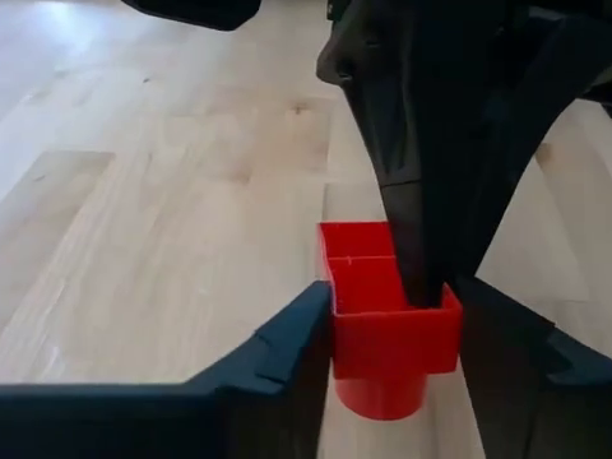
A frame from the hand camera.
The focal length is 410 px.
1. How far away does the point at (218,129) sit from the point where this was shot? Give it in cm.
30.4 centimeters
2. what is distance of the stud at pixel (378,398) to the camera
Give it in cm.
10.5 centimeters
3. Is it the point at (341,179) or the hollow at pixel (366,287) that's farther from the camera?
the point at (341,179)
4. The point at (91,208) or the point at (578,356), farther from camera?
the point at (91,208)
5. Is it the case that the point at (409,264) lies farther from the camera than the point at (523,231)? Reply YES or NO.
NO
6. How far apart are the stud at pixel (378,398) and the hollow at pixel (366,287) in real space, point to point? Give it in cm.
3.0 centimeters
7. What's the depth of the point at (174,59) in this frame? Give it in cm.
37.7 centimeters
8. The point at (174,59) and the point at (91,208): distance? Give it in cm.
18.6 centimeters
